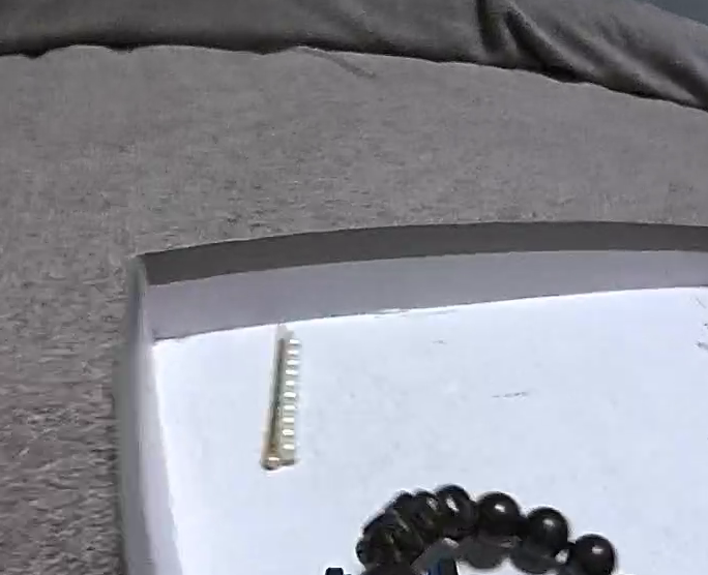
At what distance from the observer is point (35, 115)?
426 mm

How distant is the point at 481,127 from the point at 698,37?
19.15 inches

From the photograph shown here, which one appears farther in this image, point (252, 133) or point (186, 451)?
point (252, 133)

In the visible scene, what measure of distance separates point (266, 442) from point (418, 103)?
1.240ft

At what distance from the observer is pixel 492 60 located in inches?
26.01

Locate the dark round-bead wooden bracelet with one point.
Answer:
(529, 544)

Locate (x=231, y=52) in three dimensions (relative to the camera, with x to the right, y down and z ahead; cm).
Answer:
(-11.9, -23.5, 59.1)

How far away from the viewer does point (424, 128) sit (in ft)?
1.478

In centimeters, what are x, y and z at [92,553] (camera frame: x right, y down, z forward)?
(-7.1, 6.7, 14.8)

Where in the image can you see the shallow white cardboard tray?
[229, 275]

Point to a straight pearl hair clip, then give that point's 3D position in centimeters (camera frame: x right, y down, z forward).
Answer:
[283,399], at (-2.3, 3.6, 20.6)

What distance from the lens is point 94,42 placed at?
1.931 feet

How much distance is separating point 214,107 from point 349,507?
1.173ft

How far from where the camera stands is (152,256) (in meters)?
0.212

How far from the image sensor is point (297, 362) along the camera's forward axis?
22.2cm

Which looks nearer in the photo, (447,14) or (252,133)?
(252,133)

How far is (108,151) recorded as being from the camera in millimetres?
371

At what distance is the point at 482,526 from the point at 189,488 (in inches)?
3.27

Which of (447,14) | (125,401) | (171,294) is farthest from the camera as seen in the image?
(447,14)

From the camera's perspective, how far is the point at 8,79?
50.4cm
